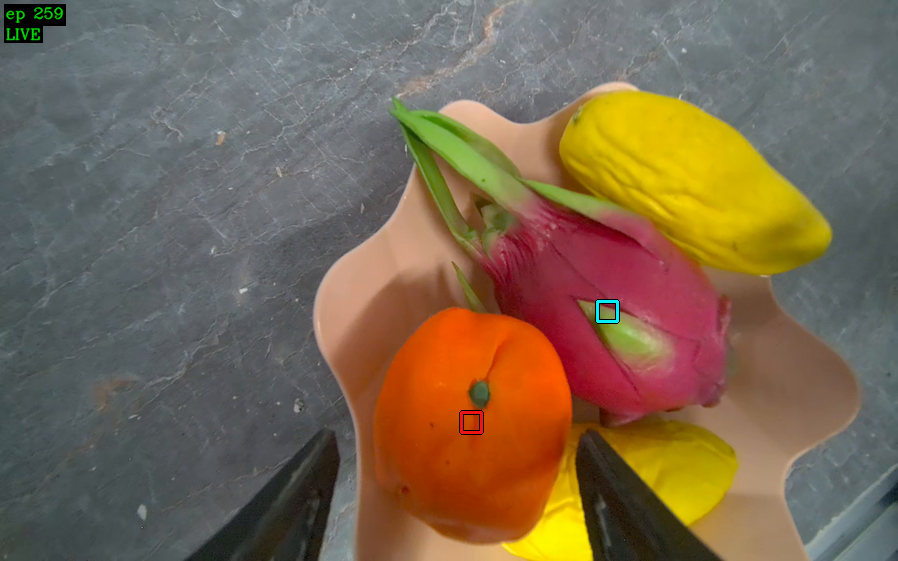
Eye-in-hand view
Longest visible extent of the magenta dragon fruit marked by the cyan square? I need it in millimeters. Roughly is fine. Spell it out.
one hundred sixty-four millimetres
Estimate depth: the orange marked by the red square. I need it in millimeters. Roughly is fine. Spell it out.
ninety millimetres
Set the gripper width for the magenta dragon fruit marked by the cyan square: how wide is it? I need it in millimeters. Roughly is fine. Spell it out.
sixty-five millimetres
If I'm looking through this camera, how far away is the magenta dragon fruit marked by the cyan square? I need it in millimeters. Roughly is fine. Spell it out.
one hundred twenty millimetres
